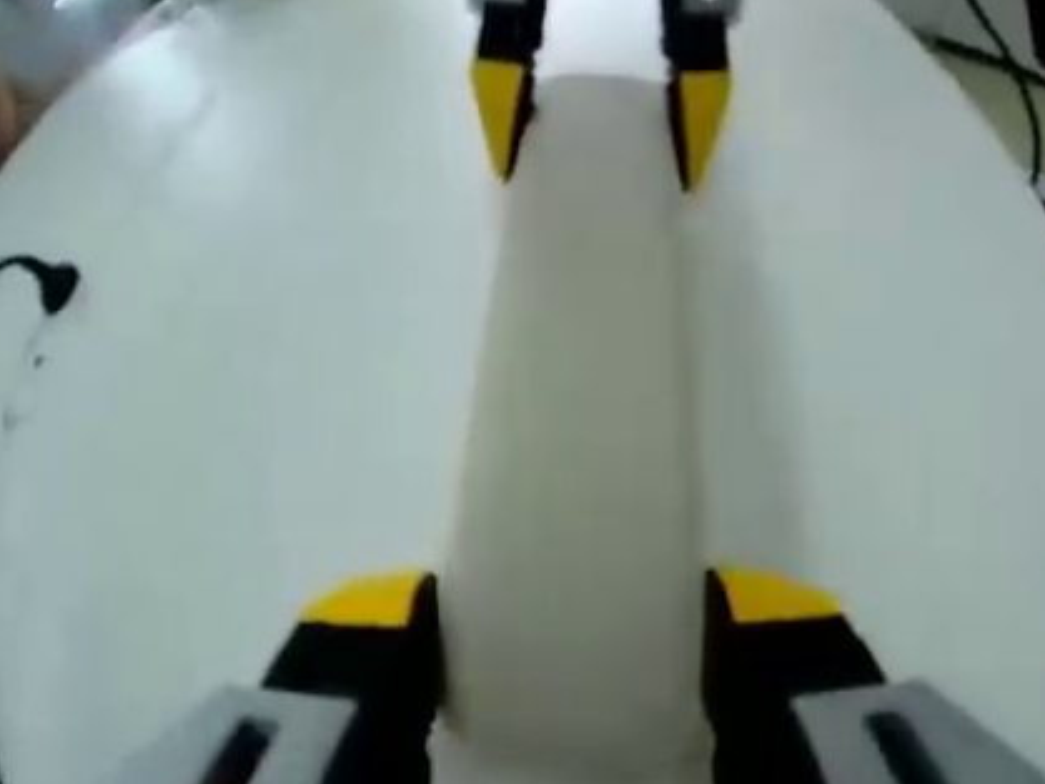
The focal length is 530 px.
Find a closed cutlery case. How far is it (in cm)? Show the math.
Pixel: (585, 427)
Endpoints: (469, 425), (690, 425)
Size in pixels = 690 - 469 = 221 px
Real size ~ 5.2 cm
Depth = focal length * real size / size in pixels = 530 * 5.2 / 221 = 12.5 cm
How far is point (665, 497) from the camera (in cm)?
11.1
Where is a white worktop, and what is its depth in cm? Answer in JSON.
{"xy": [234, 402], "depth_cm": 17.2}
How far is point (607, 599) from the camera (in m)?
0.10
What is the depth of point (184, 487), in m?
0.15
